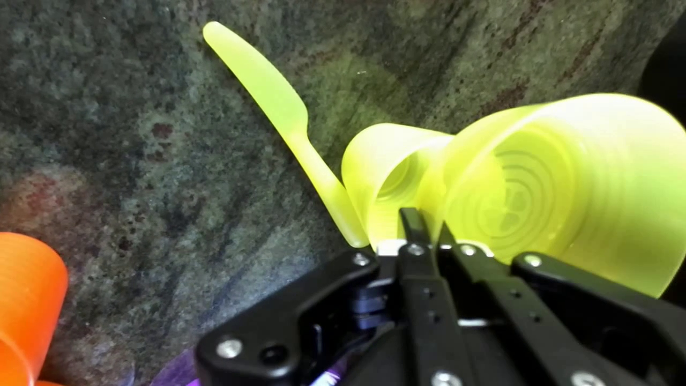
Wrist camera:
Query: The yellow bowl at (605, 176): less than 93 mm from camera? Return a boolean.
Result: false
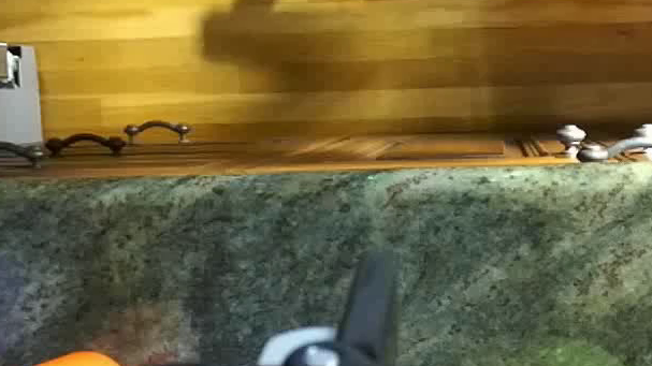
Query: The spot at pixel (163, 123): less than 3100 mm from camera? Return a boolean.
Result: true
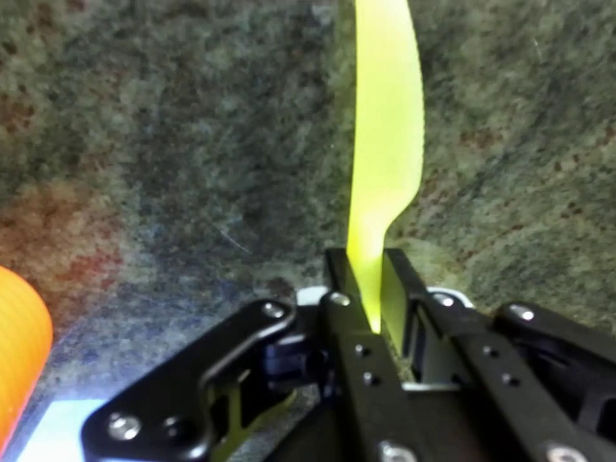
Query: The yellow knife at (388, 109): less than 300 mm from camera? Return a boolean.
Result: true
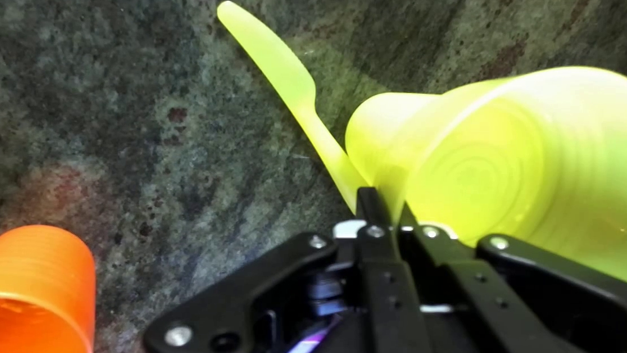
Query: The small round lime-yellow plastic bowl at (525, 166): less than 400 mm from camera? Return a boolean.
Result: true
